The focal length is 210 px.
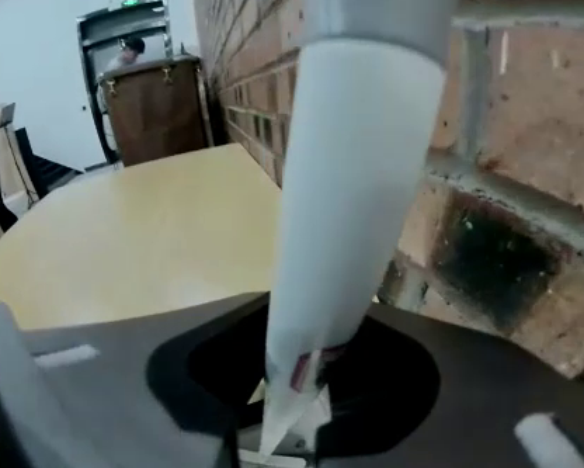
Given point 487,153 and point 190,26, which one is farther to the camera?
point 190,26

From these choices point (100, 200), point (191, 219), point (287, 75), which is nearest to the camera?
point (287, 75)

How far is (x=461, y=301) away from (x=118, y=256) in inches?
11.86

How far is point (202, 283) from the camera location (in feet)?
0.592

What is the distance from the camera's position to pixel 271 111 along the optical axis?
245 millimetres

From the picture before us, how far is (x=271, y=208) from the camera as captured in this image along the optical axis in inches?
10.61

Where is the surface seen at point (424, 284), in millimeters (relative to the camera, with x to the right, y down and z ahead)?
(71, 30, 105)

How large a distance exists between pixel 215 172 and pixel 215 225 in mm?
198

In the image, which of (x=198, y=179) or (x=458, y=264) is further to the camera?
(x=198, y=179)

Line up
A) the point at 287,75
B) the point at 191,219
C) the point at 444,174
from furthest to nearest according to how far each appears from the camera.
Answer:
1. the point at 191,219
2. the point at 287,75
3. the point at 444,174

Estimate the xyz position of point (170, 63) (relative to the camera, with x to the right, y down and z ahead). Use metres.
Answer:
(-0.469, -0.608, 0.565)

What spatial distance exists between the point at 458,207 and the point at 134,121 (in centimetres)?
97.3

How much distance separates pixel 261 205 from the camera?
0.910 feet

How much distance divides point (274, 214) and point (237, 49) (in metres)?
0.350

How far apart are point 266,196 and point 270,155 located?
68mm

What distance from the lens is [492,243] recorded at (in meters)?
0.063

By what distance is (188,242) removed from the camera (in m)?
0.226

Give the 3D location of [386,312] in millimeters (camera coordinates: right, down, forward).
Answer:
(38, 33, 82)

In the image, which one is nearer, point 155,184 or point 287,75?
point 287,75

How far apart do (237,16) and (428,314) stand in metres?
0.491

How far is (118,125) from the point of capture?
624mm

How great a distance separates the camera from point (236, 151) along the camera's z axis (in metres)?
0.516

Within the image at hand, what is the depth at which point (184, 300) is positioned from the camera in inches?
6.56
